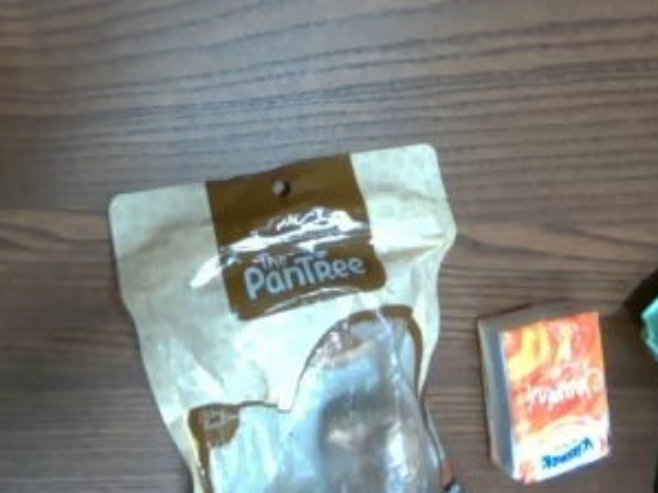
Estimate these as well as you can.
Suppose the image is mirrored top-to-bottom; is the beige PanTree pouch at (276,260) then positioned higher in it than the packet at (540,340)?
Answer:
No
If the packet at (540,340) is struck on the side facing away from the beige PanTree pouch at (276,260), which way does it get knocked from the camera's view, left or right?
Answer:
Left
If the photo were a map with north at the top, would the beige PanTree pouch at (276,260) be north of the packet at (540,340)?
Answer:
Yes
